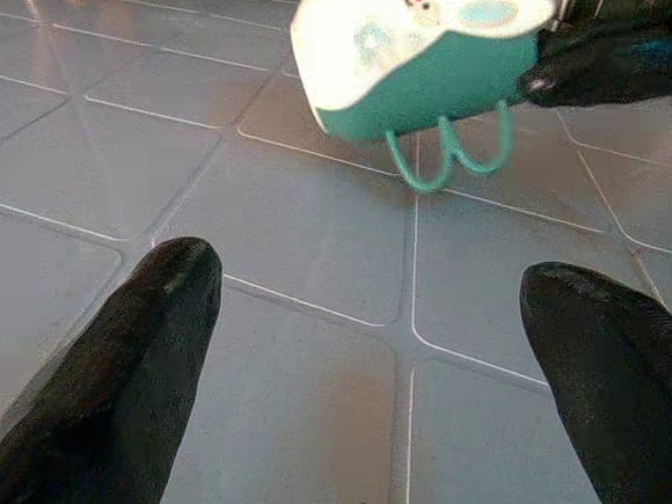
the spot at pixel <341, 372> to the cup at pixel <426, 57> dist: 12.3 cm.
the spot at pixel <623, 301> to the spot at pixel <148, 492> dist: 7.9 cm.
the spot at pixel <603, 329> to the spot at pixel <489, 484> dist: 7.4 cm.
the spot at pixel <358, 191> to the spot at pixel <342, 438> dist: 13.1 cm.
the cup at pixel <426, 57> range from camera: 18.1 cm.
the spot at pixel <341, 372> depth: 15.3 cm.
viewer distance to the spot at pixel <148, 492>: 7.0 cm.
the spot at pixel <342, 438> or the spot at pixel <358, 191> in front: The spot at pixel <342, 438>.
